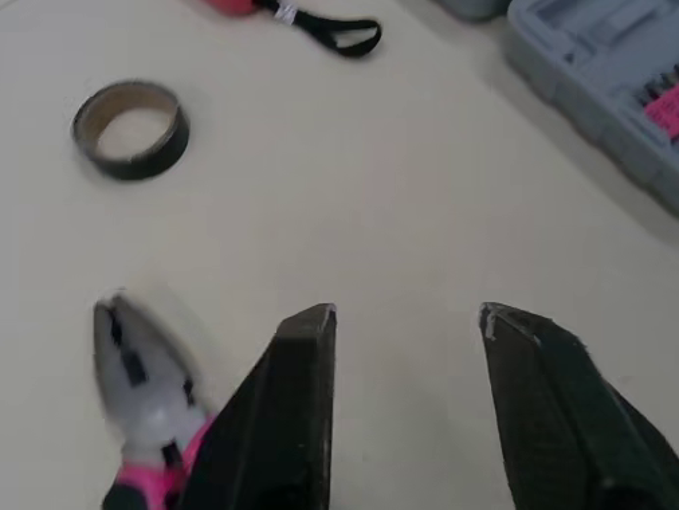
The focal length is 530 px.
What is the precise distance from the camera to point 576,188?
0.670 ft

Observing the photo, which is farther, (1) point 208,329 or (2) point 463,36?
(2) point 463,36

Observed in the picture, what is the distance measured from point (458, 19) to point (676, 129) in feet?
0.360

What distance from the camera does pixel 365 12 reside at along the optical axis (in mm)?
253

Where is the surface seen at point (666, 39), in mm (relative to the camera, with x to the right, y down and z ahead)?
(143, -94, 222)

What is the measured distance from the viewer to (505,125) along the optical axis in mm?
219

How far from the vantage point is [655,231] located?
0.195m

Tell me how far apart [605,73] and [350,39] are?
11.3cm

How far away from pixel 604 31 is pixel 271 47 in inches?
5.87

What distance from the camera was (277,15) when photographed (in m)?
0.251

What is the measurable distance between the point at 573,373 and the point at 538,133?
0.565ft

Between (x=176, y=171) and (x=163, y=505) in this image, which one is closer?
(x=163, y=505)

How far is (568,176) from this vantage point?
20.7cm

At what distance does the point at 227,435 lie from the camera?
6.3 cm

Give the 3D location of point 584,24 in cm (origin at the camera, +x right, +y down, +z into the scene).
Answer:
(10.8, -10.1, 22.5)

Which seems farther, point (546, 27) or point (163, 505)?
point (546, 27)

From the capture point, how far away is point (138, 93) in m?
0.229
